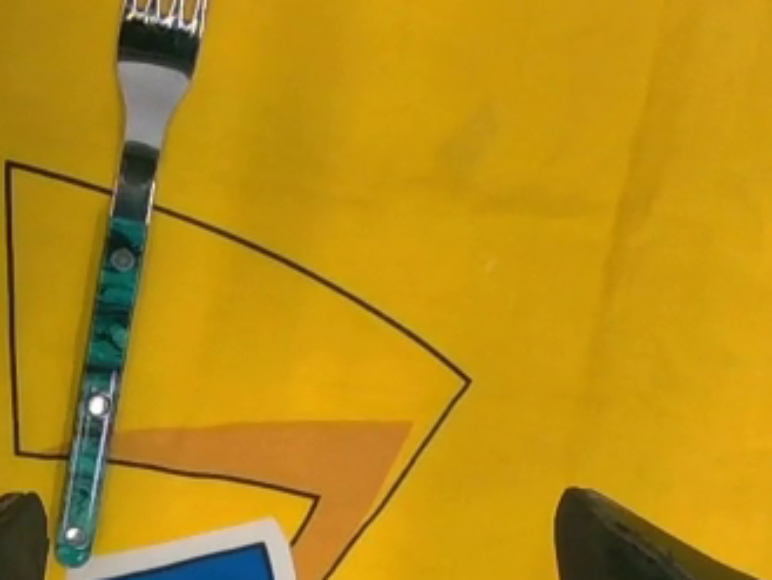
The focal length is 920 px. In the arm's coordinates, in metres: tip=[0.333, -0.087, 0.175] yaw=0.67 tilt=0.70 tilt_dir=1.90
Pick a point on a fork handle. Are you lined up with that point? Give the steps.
Fork handle: at (99, 393)
Where the gripper would land if lowered straight down: (173, 353)
Offset right in the image ~ -0.024 m
Offset up in the image ~ -0.010 m
Image right, in the arm's axes = (cos(yaw), sin(yaw)) = (cos(0.67), sin(0.67)) = (0.784, 0.621)
Image up, in the arm's axes = (-sin(yaw), cos(yaw)) = (-0.621, 0.784)
Move = offset right * image right + offset up * image up = -0.024 * (0.784, 0.621) + (-0.010) * (-0.621, 0.784) = (-0.013, -0.023) m
New position = tip + move = (0.333, -0.087) + (-0.013, -0.023) = (0.320, -0.110) m
Length of the move = sqrt((-0.013)**2 + (-0.023)**2) = 0.026 m
Lined up (within 0.02 m)? 0.026 >= 0.02, so no
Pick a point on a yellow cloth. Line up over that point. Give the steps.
Yellow cloth: at (594, 153)
Where the gripper would land if lowered straight down: (173, 353)
Offset right in the image ~ 0.145 m
Offset up in the image ~ 0.062 m
Image right, in the arm's axes = (cos(yaw), sin(yaw)) = (cos(0.67), sin(0.67)) = (0.784, 0.621)
Image up, in the arm's axes = (-sin(yaw), cos(yaw)) = (-0.621, 0.784)
Move = offset right * image right + offset up * image up = 0.145 * (0.784, 0.621) + 0.062 * (-0.621, 0.784) = (0.075, 0.139) m
New position = tip + move = (0.333, -0.087) + (0.075, 0.139) = (0.408, 0.052) m
Length of the move = sqrt(0.075**2 + 0.139**2) = 0.158 m
Lined up before moving (within 0.02 m)? 0.158 >= 0.02, so no
